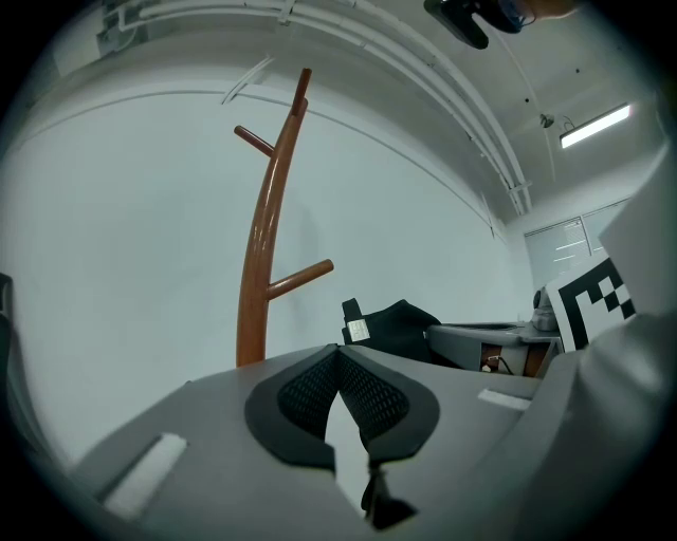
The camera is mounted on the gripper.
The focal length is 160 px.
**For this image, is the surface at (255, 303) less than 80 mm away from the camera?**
No.

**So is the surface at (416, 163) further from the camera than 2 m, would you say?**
No.

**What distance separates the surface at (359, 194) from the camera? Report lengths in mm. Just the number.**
541

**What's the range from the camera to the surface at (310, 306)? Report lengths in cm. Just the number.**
39.6

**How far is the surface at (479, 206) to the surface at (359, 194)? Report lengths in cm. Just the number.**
157.1

